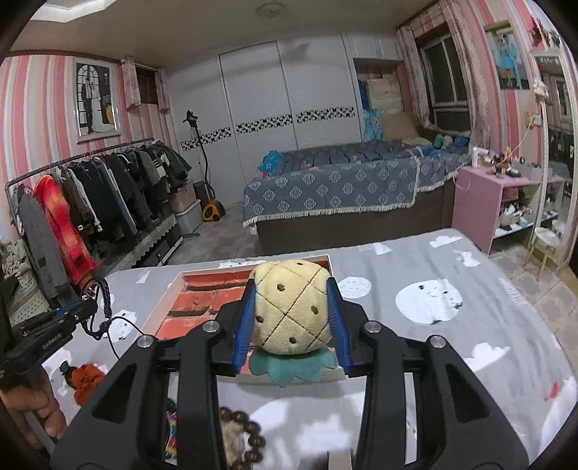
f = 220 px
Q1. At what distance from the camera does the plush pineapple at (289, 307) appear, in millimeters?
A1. 109 millimeters.

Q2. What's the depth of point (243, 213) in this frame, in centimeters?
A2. 153.4 centimeters.

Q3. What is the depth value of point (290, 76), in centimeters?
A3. 276.1 centimeters.

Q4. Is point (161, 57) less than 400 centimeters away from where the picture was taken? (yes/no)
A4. Yes.

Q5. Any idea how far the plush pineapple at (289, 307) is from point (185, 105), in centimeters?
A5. 386.0 centimeters.

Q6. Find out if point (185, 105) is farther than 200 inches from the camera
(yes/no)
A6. No.

